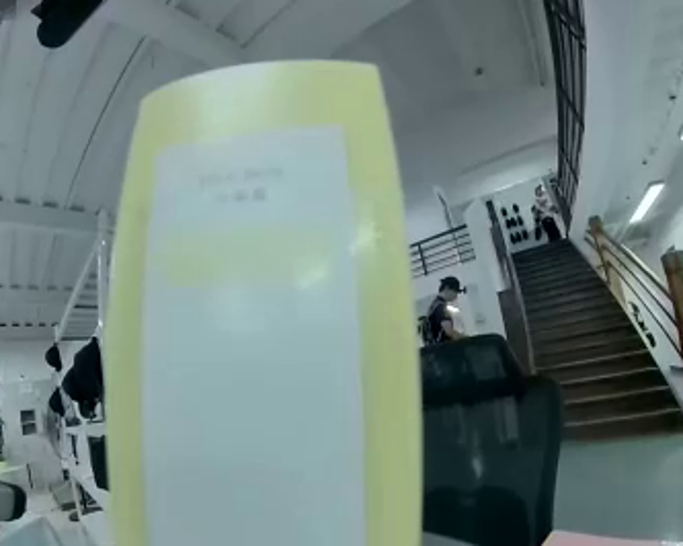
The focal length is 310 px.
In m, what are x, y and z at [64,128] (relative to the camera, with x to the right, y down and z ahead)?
(-1.654, -1.030, 1.505)

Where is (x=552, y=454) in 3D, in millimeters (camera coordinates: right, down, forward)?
(530, 400, 600)

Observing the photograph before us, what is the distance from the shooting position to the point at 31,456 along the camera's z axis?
275.4 centimetres

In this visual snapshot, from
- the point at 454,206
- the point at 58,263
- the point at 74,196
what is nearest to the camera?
the point at 74,196

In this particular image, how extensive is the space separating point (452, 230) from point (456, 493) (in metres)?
6.423

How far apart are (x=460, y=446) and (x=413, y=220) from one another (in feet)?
22.433

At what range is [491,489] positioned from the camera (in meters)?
0.631

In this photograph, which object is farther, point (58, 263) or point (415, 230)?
point (415, 230)

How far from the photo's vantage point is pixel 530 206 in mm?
6920

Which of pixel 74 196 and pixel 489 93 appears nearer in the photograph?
pixel 74 196

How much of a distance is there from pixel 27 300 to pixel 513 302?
5544 mm

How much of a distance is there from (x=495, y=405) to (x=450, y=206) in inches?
308.52

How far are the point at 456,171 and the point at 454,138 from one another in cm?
92.6

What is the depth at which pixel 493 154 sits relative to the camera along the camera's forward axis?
637.4 cm

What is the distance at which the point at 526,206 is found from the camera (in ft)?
22.884

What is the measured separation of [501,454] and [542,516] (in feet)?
0.606

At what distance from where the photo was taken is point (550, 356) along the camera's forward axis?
2963 mm

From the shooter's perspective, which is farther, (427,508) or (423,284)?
(423,284)

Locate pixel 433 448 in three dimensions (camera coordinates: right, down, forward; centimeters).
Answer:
(26.9, 46.7, 75.3)

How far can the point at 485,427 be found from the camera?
0.701 meters

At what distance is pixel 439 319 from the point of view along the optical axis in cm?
316.0

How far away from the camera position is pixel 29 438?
2.867 metres

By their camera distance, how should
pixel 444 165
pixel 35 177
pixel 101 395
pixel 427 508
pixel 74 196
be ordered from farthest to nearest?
pixel 444 165
pixel 74 196
pixel 35 177
pixel 101 395
pixel 427 508
